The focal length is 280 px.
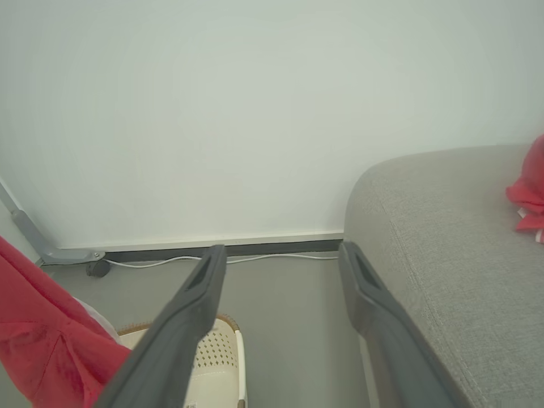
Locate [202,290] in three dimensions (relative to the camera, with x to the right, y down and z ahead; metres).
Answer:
(-0.022, 0.027, 0.084)

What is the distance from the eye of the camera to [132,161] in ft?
2.54

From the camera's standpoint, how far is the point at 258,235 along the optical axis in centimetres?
87.5

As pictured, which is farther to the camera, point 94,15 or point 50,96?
point 50,96

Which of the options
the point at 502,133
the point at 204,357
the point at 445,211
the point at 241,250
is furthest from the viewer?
the point at 241,250

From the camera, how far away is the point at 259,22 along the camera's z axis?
0.59m

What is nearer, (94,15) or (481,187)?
(481,187)

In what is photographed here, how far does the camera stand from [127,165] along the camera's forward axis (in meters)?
0.78

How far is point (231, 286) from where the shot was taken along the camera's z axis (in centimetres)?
79.7

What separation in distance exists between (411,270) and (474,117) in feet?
1.73

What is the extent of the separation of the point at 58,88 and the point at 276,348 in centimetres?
80.8

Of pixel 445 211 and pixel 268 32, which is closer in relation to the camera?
pixel 445 211

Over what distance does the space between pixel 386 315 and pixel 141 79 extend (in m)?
0.75

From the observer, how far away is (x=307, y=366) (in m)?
0.56

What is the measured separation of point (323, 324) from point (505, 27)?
28.65 inches

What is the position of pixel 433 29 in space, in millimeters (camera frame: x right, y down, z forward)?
(319, -346, 557)

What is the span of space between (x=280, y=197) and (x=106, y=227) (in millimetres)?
582

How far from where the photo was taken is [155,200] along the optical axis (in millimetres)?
835

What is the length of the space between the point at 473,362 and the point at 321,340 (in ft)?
1.47

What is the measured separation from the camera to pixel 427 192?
394 millimetres

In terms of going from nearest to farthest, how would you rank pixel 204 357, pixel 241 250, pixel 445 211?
pixel 445 211, pixel 204 357, pixel 241 250

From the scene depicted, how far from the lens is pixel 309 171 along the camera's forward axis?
2.451 ft

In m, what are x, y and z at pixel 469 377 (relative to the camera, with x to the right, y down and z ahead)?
(0.152, 0.133, 0.195)
